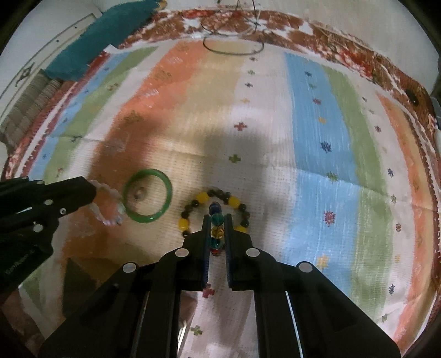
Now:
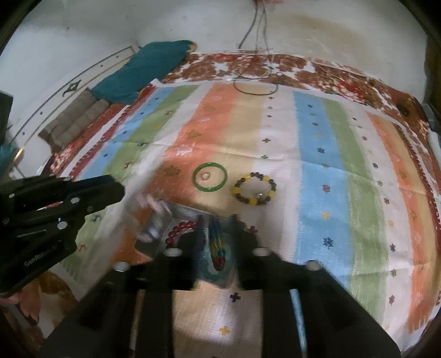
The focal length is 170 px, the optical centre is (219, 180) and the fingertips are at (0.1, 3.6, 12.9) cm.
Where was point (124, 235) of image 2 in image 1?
[62, 271]
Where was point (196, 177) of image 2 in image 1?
[128, 197]
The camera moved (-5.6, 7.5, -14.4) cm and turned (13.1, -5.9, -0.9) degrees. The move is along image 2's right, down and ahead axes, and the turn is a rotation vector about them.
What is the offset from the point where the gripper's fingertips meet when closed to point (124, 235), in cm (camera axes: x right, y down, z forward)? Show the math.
Same point in image 1: (62, 271)
Lens distortion: too large to triangulate
Depth ≈ 27.7 cm
Right of the camera ≈ -18.3 cm
Down from the camera ≈ 10.5 cm
Offset = (right, down, depth) - fingertips = (-18.3, 10.5, 27.7) - (0.1, 3.6, 12.9) = (-18.4, 6.9, 14.8) cm
Between the fingers? no
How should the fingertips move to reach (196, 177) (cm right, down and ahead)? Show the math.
Same point in image 1: (128, 197)
Lens distortion: large, but it mostly cancels out here
Corrected for the turn = (128, 197) rotated by (-13.1, 5.9, 0.9) degrees = (145, 235)
Parallax in y = 235 - 177 = 58 px
Pixels from centre = 235 - 180 = 55 px
Depth = (focal length × move down - pixels from centre × move ahead) / parallax = (170 × 7.5 - 55 × (-14.4)) / 58 = (1275 - (-792)) / 58 = 2067 / 58 = 35.6 cm
Right of the camera = (x - centre x) × depth / focal length = (196 - 219) × 35.6 / 170 = -4.8 cm
Down from the camera = (y - centre y) × depth / focal length = (177 - 180) × 35.6 / 170 = -0.6 cm
Offset = (right, down, depth) - fingertips = (-4.8, -0.6, 35.6) - (0.1, 3.6, 12.9) = (-4.9, -4.2, 22.7) cm
Between the fingers? no
